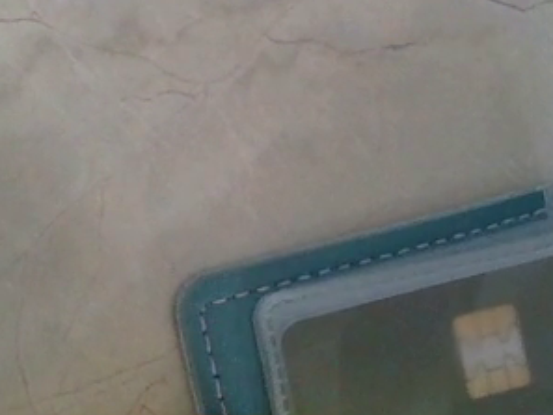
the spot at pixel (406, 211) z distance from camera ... 108 mm
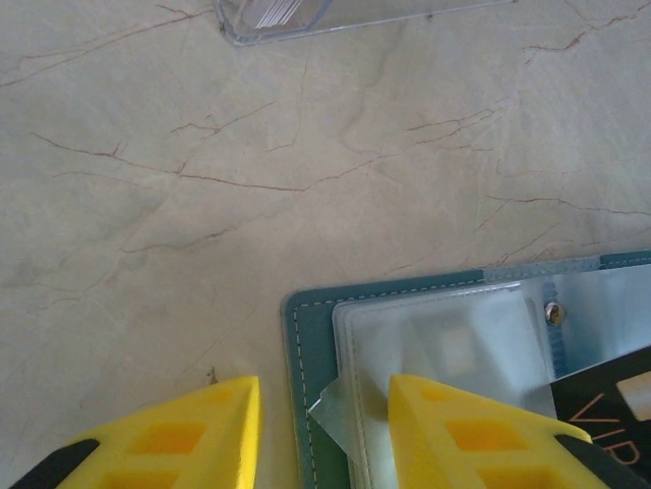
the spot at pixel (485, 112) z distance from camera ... 122 mm
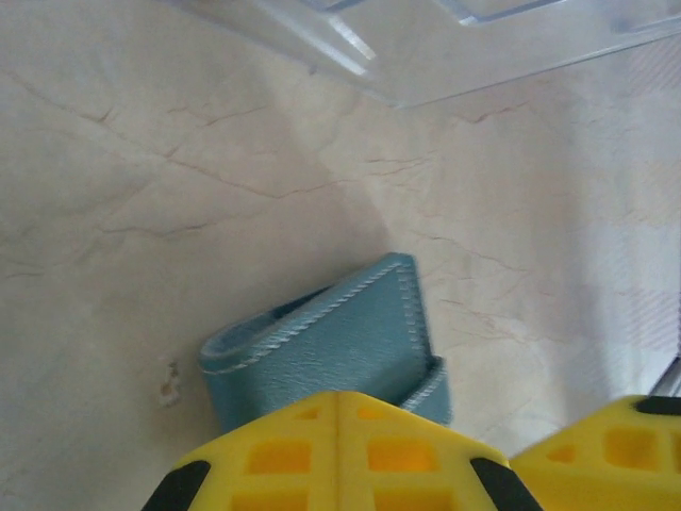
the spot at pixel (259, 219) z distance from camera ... 109 mm
